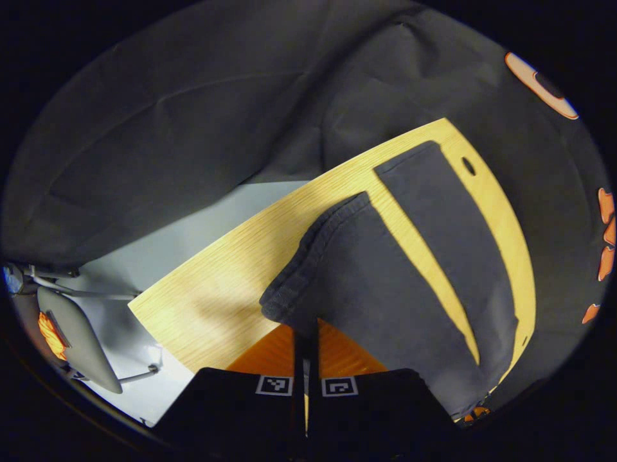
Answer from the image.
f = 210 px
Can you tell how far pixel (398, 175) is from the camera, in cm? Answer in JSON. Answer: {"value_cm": 25.1}
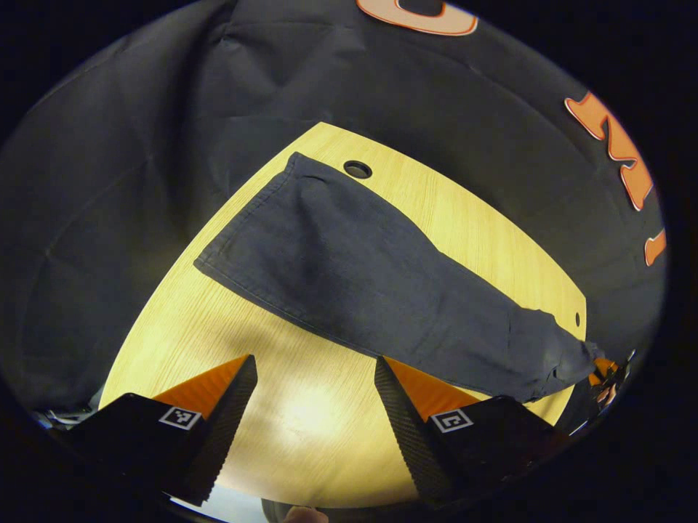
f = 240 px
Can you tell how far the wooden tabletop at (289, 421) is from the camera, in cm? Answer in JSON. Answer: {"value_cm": 15.5}
